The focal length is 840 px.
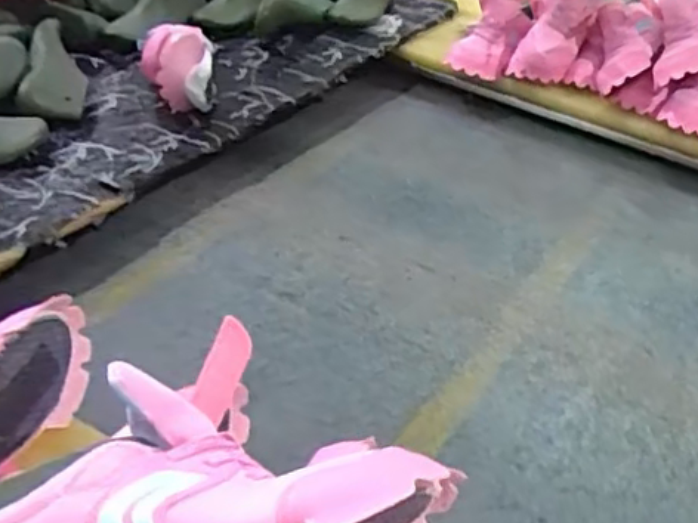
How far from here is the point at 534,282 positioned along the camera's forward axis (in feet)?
3.037

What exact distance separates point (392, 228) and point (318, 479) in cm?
59.5

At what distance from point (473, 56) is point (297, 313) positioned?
54.4 cm

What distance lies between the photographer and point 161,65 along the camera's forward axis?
3.517 ft

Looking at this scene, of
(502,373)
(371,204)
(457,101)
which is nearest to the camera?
(502,373)

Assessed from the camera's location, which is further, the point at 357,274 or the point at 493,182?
the point at 493,182

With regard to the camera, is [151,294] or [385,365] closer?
[385,365]

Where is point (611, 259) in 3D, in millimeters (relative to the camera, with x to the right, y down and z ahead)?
(308, -3, 955)

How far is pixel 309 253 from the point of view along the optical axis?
967 mm

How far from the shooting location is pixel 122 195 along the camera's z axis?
37.64 inches

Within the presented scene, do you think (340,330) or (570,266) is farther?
(570,266)

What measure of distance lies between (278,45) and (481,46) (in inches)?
11.76

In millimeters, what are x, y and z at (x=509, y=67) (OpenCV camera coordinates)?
(234, -283, 1198)

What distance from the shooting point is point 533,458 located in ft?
2.363

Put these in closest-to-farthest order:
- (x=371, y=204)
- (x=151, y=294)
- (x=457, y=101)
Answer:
(x=151, y=294) < (x=371, y=204) < (x=457, y=101)

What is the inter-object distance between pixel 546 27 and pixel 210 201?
1.725ft

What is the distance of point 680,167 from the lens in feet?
3.655

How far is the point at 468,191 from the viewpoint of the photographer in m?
1.067

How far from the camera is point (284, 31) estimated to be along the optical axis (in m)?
1.272

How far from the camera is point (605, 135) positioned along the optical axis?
1163mm

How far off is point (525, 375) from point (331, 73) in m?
0.604

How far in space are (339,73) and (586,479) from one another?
2.440ft

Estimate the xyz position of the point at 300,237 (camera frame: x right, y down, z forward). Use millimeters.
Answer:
(-52, -28, 983)
